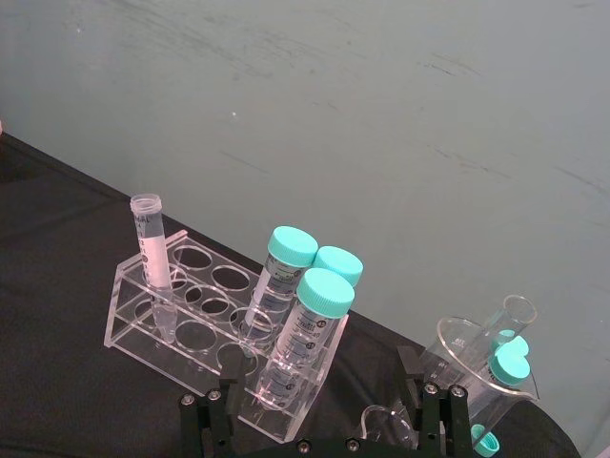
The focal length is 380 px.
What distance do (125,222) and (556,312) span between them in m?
0.748

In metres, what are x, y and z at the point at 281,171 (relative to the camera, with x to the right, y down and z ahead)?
(-0.046, -0.120, 0.775)

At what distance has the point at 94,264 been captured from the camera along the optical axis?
0.346 m

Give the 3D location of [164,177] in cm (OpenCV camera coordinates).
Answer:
(-32.0, -11.9, 86.1)

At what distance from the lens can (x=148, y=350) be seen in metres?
0.284

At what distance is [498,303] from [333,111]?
492 mm

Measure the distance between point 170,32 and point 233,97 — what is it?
6.94 inches

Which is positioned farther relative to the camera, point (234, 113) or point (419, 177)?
point (234, 113)

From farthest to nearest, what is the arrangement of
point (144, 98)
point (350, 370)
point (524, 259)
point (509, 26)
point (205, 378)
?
point (144, 98) > point (524, 259) > point (509, 26) > point (350, 370) > point (205, 378)

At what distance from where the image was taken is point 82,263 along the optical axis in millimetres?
342

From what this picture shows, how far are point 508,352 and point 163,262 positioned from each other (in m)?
0.235

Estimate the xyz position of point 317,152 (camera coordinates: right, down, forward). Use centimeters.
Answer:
(2.8, -15.2, 73.9)

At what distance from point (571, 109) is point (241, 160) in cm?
59.0

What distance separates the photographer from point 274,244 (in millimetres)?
255

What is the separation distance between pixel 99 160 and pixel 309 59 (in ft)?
1.831

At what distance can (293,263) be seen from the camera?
0.252 m

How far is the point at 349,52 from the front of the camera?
25.88 inches

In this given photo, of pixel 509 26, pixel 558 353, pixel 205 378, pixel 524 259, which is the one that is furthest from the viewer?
pixel 558 353

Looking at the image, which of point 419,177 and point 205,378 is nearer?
point 205,378

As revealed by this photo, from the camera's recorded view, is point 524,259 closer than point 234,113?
Yes

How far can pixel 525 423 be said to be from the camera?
35.9 centimetres

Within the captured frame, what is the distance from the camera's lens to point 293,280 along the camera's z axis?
258 millimetres

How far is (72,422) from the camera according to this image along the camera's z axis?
9.06 inches
